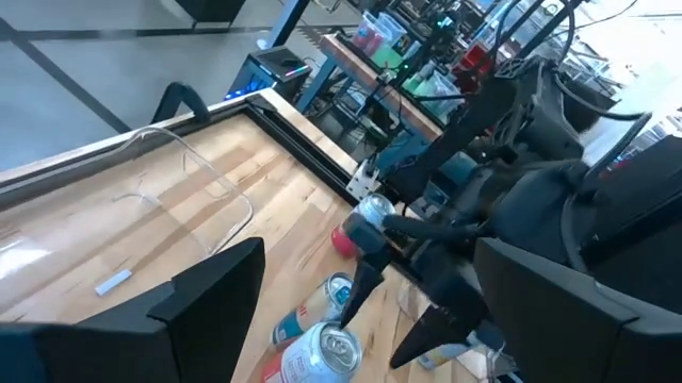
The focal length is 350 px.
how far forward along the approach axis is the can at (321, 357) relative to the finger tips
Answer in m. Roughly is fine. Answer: 0.17
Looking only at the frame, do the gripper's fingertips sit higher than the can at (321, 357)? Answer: yes
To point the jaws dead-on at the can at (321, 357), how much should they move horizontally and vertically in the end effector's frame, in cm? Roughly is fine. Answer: left by 3, then down by 21
